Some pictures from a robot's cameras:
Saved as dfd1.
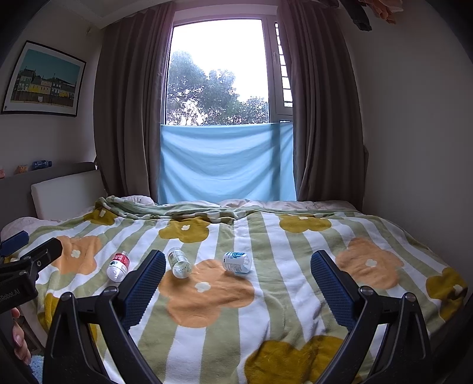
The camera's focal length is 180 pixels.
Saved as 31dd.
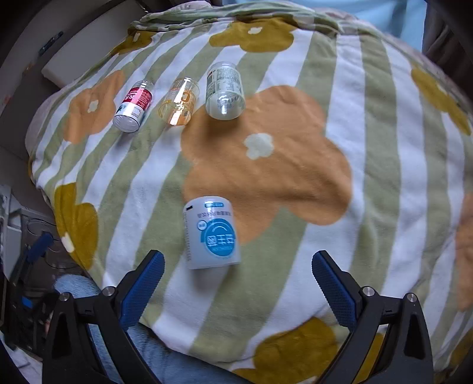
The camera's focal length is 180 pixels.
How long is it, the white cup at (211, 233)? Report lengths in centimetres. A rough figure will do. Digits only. 8
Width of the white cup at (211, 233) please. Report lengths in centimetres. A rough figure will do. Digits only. 5
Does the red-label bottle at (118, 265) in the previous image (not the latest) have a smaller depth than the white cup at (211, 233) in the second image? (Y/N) N
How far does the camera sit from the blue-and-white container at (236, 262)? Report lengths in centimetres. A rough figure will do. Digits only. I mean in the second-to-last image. 52
